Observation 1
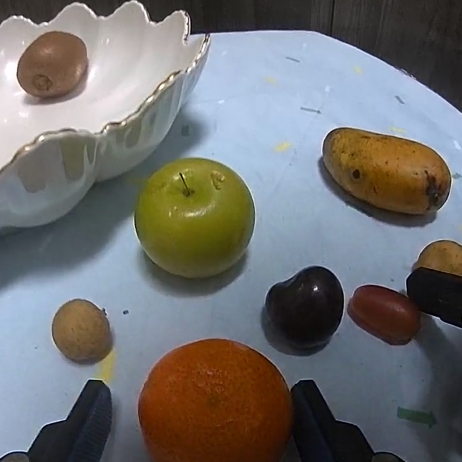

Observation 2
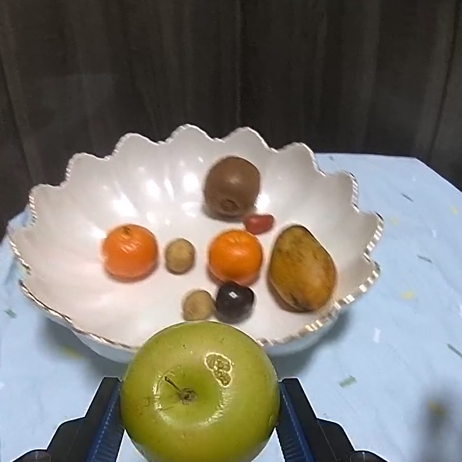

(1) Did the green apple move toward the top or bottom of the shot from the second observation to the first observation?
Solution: Top.
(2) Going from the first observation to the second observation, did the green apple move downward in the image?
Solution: Yes.
